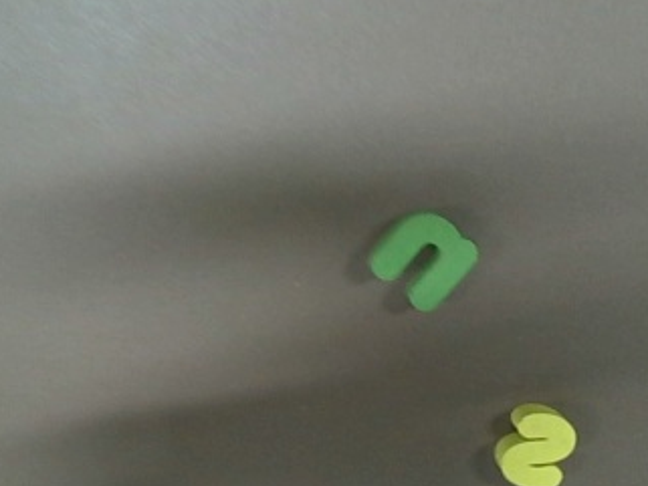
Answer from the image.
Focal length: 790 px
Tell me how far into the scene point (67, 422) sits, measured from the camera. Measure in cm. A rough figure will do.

22

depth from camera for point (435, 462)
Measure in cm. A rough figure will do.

24

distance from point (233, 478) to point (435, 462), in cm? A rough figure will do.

6

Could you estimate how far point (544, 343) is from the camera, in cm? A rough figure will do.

23

